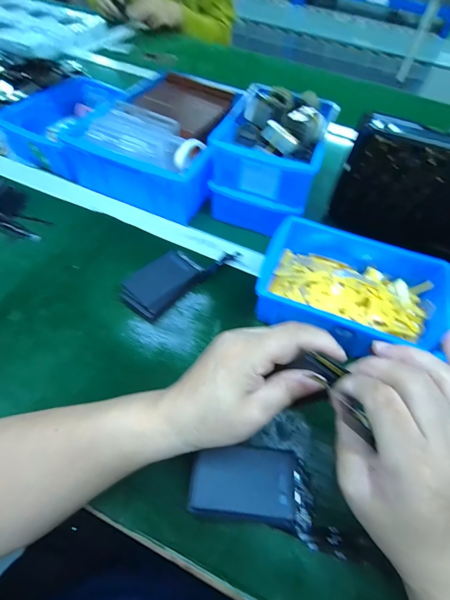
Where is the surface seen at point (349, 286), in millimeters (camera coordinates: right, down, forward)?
(148, -15, 365)

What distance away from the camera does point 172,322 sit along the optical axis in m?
0.360

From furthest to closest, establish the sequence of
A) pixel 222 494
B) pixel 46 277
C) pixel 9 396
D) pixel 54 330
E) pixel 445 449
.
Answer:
pixel 46 277
pixel 54 330
pixel 9 396
pixel 222 494
pixel 445 449

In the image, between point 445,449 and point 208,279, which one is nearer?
point 445,449

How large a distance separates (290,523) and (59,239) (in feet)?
1.376

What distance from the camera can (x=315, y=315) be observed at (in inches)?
12.74

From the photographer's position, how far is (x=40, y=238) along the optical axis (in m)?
0.419

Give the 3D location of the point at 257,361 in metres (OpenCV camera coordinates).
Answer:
(0.020, 0.038, 0.191)

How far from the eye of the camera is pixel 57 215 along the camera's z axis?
0.441 metres

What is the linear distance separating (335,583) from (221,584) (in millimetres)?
87

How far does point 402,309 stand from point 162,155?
1.266 feet

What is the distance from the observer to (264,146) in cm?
40.1

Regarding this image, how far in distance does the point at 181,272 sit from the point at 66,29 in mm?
1021

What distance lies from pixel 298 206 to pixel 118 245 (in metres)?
0.242

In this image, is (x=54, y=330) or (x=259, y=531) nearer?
(x=259, y=531)

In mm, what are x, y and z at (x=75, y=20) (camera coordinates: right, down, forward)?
(-447, -838, 926)

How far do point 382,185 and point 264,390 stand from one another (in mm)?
308

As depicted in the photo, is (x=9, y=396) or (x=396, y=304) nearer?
(x=9, y=396)

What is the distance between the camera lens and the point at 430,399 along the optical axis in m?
0.163

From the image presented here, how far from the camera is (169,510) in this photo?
25.3 cm

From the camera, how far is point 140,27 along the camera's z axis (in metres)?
1.014

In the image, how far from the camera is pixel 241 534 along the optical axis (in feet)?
0.808

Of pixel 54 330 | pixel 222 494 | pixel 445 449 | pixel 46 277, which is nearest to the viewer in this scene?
pixel 445 449
